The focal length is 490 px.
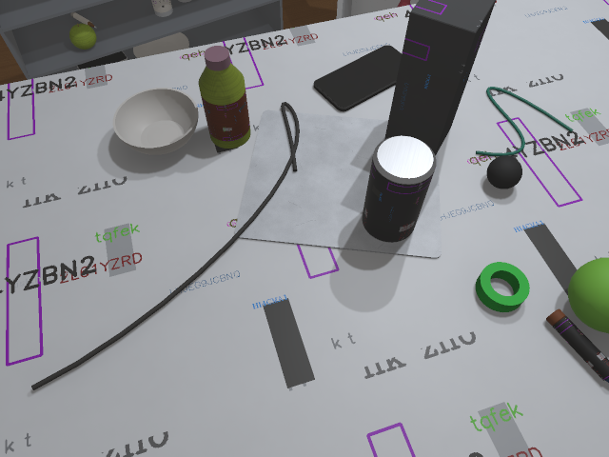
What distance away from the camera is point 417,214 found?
561 millimetres

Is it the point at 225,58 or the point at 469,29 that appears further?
the point at 225,58

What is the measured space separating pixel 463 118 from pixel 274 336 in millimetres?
423

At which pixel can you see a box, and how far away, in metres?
(436, 67), 0.553 metres

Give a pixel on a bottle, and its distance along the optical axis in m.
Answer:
[224, 99], 0.608 m

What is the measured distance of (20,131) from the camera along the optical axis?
2.291 ft

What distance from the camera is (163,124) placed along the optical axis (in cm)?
70.1

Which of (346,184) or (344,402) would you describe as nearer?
(344,402)

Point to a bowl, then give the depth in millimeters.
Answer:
(156, 120), 704 millimeters

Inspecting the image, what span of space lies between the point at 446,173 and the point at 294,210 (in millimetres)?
213

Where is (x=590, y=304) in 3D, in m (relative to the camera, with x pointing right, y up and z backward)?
(0.291, -0.077, -0.501)

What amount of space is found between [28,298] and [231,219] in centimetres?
24.7

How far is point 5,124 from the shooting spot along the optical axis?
70.6cm

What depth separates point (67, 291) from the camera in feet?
1.848

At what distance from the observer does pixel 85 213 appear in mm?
622

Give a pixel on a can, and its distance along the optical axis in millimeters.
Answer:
(397, 188), 505 millimeters

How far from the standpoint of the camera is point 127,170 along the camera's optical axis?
0.660 metres

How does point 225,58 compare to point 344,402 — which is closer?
point 344,402

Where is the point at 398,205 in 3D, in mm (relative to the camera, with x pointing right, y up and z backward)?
(101, 25, -528)

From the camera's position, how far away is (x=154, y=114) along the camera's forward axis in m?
0.703

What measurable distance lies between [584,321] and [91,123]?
2.222 feet
